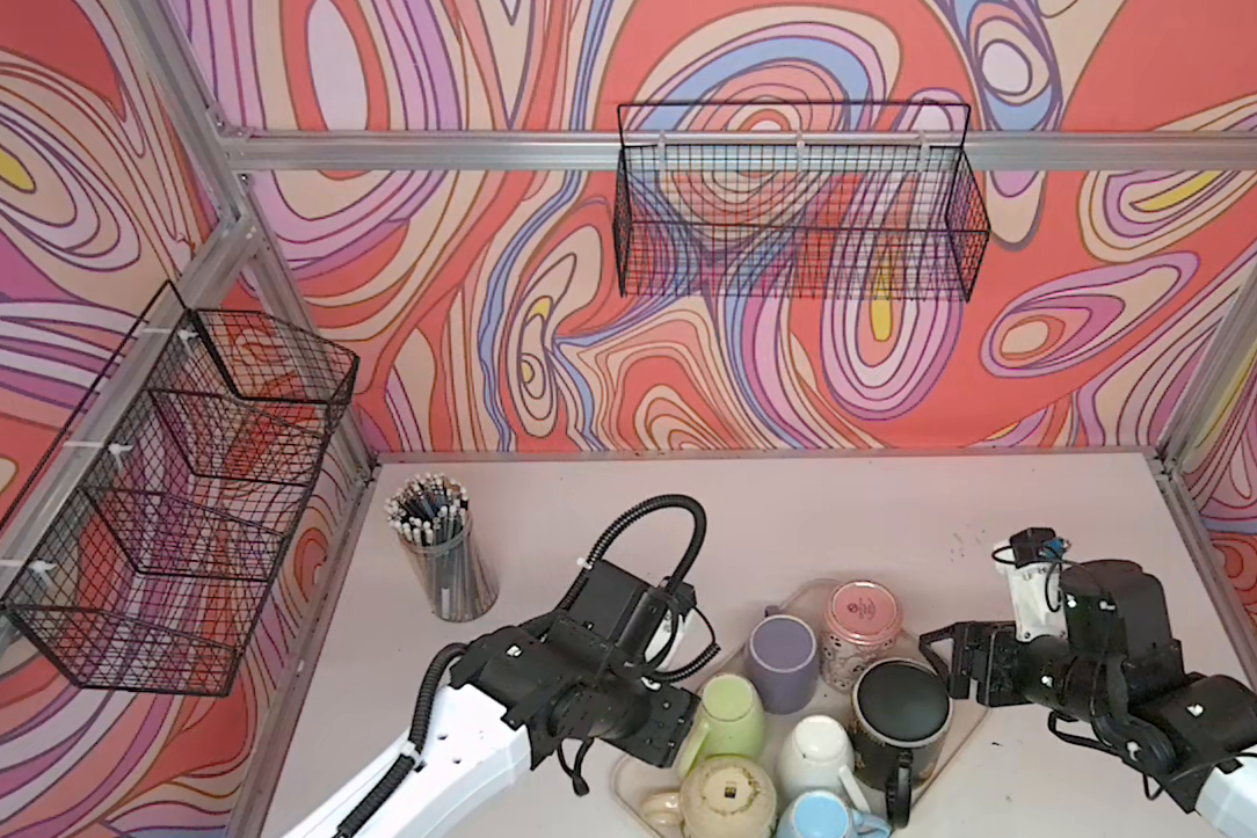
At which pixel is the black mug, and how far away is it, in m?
(898, 733), 0.826 m
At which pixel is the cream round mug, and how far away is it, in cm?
(725, 808), 80.5 cm
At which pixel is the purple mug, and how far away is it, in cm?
(782, 649), 92.9 cm
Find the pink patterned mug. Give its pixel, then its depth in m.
(860, 618), 0.919 m
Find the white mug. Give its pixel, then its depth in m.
(816, 753), 0.822 m
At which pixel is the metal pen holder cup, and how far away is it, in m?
(457, 581), 1.008 m
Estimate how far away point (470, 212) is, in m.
0.984
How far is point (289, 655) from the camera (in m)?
1.071
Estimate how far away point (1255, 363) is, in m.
1.089
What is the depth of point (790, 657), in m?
0.922
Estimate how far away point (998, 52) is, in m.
0.865
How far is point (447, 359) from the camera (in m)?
1.142
